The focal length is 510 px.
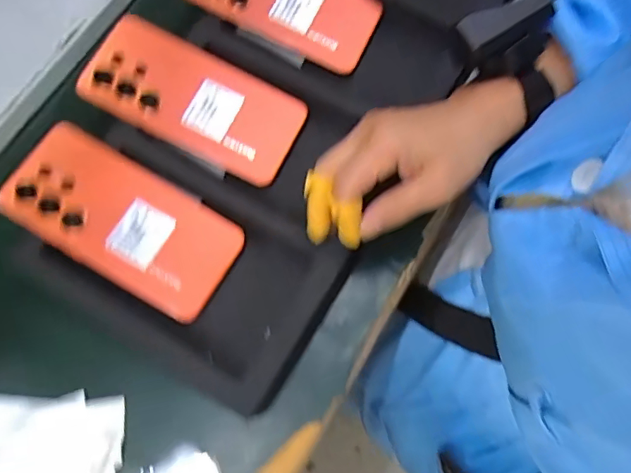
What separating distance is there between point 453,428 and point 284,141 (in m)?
0.29

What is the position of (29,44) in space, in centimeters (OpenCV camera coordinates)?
(-27.2, -18.4, 50.6)

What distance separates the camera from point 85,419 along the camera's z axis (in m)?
0.38

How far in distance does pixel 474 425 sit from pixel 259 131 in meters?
0.31

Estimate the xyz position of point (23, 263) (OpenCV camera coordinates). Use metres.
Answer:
(-0.213, 0.020, 0.389)

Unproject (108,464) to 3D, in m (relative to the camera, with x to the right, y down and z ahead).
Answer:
(-0.146, 0.162, 0.374)

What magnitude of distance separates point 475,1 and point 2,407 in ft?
1.65

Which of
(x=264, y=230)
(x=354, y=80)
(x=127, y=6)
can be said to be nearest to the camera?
(x=264, y=230)

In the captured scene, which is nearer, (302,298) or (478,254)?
(302,298)

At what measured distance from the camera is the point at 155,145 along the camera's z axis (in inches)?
16.19

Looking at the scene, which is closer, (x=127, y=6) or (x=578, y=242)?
(x=578, y=242)

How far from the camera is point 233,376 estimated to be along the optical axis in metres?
0.36

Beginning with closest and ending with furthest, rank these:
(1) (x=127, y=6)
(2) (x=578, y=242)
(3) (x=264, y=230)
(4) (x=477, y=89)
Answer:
1. (2) (x=578, y=242)
2. (4) (x=477, y=89)
3. (3) (x=264, y=230)
4. (1) (x=127, y=6)

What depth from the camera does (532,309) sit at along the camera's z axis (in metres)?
0.25

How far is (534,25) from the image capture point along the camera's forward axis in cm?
34.2

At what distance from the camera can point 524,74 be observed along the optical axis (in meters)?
0.34

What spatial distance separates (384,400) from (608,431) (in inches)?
14.53

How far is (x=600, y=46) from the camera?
0.34 m

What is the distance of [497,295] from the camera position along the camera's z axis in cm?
28.8

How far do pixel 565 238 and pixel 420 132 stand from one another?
0.390 ft

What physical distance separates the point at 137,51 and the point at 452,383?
14.97 inches

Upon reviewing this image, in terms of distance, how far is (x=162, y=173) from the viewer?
0.41 m
